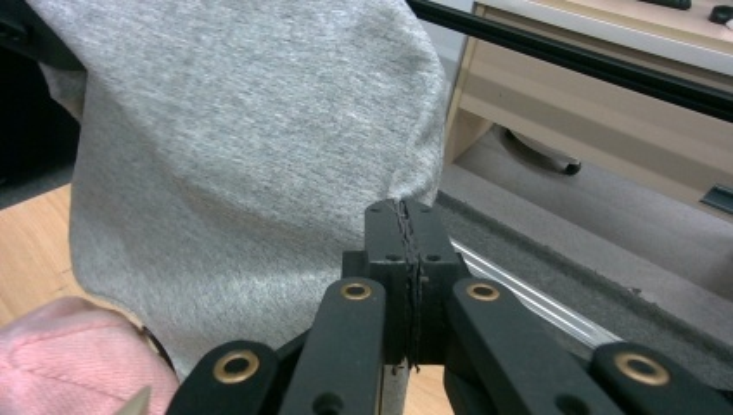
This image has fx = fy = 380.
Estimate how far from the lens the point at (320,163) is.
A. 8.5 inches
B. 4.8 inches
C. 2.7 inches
B
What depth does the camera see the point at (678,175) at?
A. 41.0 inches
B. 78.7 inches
A
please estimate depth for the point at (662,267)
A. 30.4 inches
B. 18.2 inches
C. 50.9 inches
C
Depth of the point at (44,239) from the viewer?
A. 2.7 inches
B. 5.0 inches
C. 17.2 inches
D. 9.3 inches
C
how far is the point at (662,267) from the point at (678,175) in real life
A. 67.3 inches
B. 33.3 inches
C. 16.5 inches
C
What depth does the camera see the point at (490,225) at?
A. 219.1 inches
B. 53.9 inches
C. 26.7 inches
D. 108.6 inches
B
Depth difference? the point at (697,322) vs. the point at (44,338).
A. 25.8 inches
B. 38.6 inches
B
